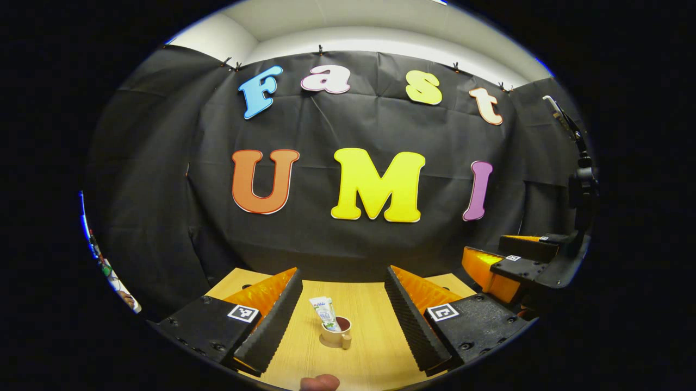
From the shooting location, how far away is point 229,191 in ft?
2.042

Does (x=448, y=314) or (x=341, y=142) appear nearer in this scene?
(x=448, y=314)

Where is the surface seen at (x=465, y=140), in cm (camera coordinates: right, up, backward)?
(54.1, 31.2, -62.6)

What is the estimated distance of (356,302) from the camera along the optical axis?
0.560 metres

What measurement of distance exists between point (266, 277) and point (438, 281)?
0.818m

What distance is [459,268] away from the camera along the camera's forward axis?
73.3 cm

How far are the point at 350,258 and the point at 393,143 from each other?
0.554 meters

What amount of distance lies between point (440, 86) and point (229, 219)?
1.249 meters

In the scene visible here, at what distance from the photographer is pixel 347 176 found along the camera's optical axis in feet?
2.105

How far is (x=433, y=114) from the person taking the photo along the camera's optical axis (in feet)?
2.053

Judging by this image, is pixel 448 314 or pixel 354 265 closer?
pixel 448 314

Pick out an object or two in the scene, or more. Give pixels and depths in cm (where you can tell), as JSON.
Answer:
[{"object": "small beige handled cup", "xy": [335, 338]}, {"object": "wooden desk", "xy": [369, 353]}, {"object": "white toothpaste tube", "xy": [325, 313], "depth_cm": 35.5}]

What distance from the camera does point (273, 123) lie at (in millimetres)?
618

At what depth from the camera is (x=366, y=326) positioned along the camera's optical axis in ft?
1.392

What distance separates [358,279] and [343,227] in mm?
298

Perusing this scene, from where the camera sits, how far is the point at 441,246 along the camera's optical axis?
2.264ft

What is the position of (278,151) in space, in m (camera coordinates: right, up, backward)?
(-0.277, 0.221, -0.625)
